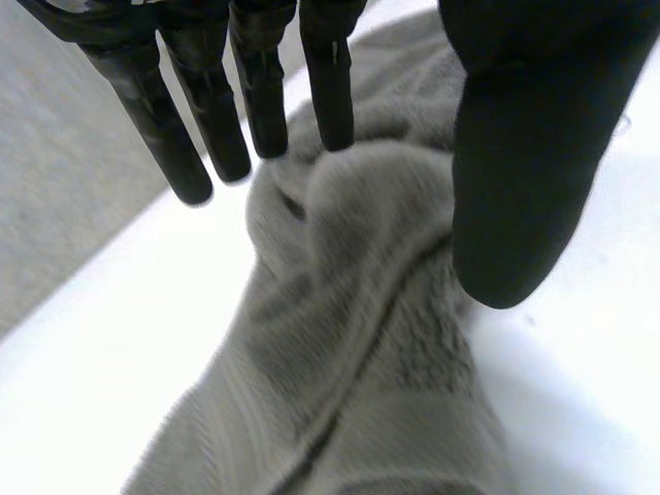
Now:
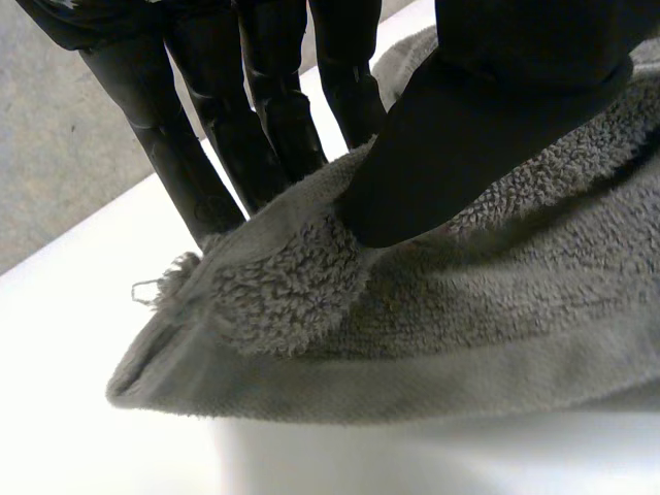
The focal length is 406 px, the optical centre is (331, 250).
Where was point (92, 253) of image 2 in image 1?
[53, 337]
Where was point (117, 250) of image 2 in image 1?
[74, 333]
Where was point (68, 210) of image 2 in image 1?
[31, 293]
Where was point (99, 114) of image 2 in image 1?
[46, 199]
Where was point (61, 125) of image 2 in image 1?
[10, 216]
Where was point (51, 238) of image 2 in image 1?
[17, 322]
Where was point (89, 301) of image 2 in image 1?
[47, 393]
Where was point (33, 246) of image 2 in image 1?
[1, 333]
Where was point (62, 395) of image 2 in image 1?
out of view
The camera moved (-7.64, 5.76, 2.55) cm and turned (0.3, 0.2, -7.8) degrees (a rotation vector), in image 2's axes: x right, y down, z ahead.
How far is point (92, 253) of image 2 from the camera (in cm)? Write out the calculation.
In image 1: (53, 337)
Lens distortion: small
Corrected for the turn = (53, 337) rotated by (-0.3, -0.2, 7.8) degrees = (41, 301)
Parallax in x = 41 - 92 = -51 px
Pixels from centre = 41 - 331 = -290 px
Depth = (focal length * move right - pixels from centre * move ahead) / parallax = (406 * (-7.64) - (-290) * 2.55) / (-51) = (-3101.84 - (-739.5)) / (-51) = -2362.34 / (-51) = 46.3 cm
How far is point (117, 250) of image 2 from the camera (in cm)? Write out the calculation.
In image 1: (74, 333)
Lens distortion: small
Corrected for the turn = (74, 333) rotated by (-0.3, -0.2, 7.8) degrees = (63, 300)
Parallax in x = 63 - 117 = -54 px
Pixels from centre = 63 - 331 = -268 px
Depth = (focal length * move right - pixels from centre * move ahead) / parallax = (406 * (-7.64) - (-268) * 2.55) / (-54) = (-3101.84 - (-683.4)) / (-54) = -2418.44 / (-54) = 44.8 cm
